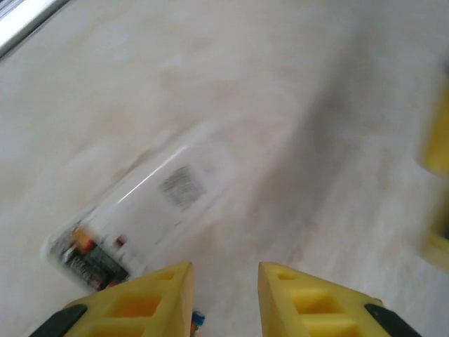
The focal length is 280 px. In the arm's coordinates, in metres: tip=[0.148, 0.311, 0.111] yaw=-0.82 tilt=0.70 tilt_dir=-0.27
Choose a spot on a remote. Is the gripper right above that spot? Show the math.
Remote: pixel (168, 196)
Where the gripper would land: (139, 218)
Gap right in the image ≈ 0.019 m
Gap up in the image ≈ 0.011 m
Image right, in the arm's axes = (cos(yaw), sin(yaw)) = (cos(-0.82), sin(-0.82)) = (0.682, -0.731)
Image up, in the arm's axes = (-sin(yaw), cos(yaw)) = (0.731, 0.682)
Move = gap right × image right + gap up × image up = 0.019 × (0.682, -0.731) + 0.011 × (0.731, 0.682) = (0.021, -0.006) m
Target = tip + move = (0.148, 0.311) + (0.021, -0.006) = (0.169, 0.305) m
Distance to move = √(0.021² + (-0.006)²) = 0.022 m
Lined up (within 0.02 m)? 0.022 ≥ 0.02, so no
